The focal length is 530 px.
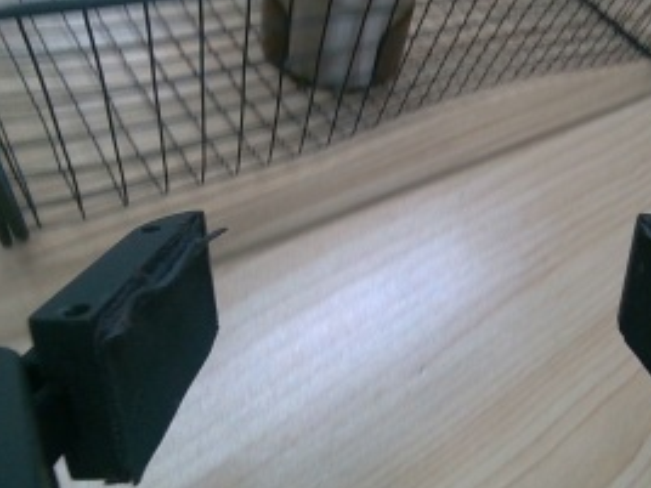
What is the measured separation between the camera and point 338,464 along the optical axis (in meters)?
0.154

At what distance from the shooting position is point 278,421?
0.159 meters

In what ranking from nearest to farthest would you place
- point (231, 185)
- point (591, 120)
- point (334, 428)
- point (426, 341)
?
point (334, 428)
point (426, 341)
point (231, 185)
point (591, 120)

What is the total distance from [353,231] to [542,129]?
12.6 cm

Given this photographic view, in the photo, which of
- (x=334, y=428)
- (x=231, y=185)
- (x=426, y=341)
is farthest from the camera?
(x=231, y=185)

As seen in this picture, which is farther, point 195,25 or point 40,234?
point 195,25

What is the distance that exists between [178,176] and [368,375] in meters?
0.103

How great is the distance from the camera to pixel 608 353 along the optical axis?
0.188 metres

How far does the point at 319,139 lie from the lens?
229 mm

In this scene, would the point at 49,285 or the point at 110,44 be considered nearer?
the point at 49,285

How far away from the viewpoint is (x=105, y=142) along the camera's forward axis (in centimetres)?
20.9

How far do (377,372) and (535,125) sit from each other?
0.164 metres

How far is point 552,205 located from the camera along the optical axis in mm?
229

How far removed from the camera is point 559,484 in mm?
158

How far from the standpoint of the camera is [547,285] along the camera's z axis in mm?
202

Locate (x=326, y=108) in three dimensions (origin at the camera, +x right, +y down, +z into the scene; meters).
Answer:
(0.001, -0.062, 0.241)

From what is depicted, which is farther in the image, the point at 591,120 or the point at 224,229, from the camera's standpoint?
the point at 591,120

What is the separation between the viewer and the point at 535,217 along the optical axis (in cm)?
22.3

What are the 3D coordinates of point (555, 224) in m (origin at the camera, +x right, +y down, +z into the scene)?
(0.101, -0.009, 0.222)

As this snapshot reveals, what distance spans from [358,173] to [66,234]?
0.357 ft

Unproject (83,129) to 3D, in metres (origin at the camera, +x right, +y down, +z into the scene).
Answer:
(-0.090, -0.043, 0.211)

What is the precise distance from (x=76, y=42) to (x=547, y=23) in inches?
10.42
